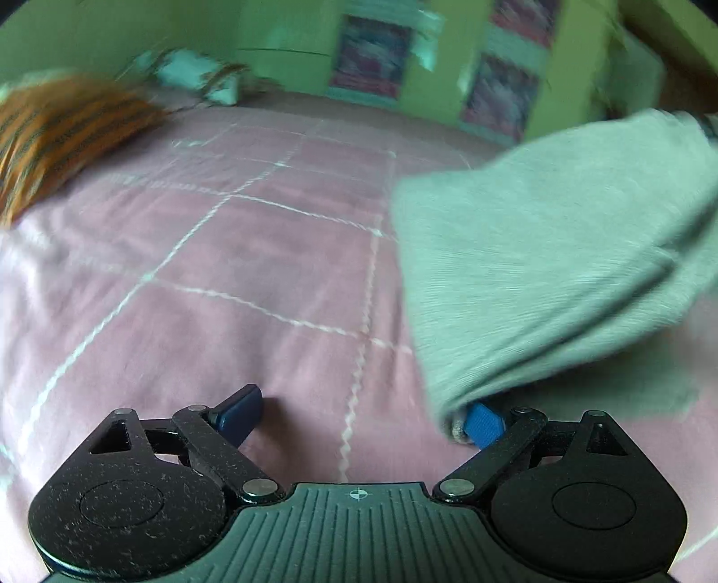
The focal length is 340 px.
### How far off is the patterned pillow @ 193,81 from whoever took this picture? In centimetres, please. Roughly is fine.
about 64 centimetres

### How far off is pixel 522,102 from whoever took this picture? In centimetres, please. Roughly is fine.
about 150 centimetres

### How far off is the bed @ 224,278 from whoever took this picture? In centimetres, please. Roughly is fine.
about 21 centimetres

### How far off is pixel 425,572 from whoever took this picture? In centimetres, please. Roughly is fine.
about 4 centimetres

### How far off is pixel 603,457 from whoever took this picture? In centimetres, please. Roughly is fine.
about 6 centimetres

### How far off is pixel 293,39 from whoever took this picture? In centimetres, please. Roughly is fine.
about 137 centimetres

